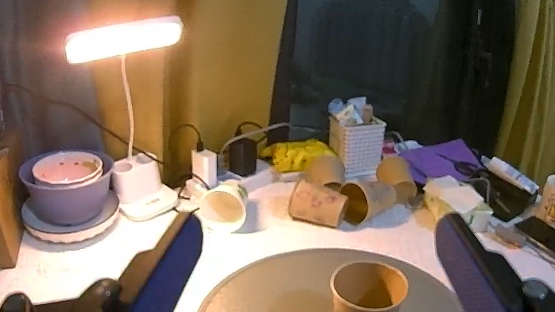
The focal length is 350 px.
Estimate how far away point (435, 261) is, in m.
0.460
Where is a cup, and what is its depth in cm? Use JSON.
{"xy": [367, 290], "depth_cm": 32.8}
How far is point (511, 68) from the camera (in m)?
1.101
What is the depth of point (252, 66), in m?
0.641
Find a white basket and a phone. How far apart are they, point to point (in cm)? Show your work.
White basket: pixel (358, 145), depth ≈ 72.2 cm
Phone: pixel (533, 226), depth ≈ 51.4 cm
Difference across the image ≈ 33.4 cm
Depth difference = 72.2 - 51.4 = 20.8 cm
Distance = √(difference across the image² + depth difference²) = √(33.4² + 20.8²) = 39.3 cm
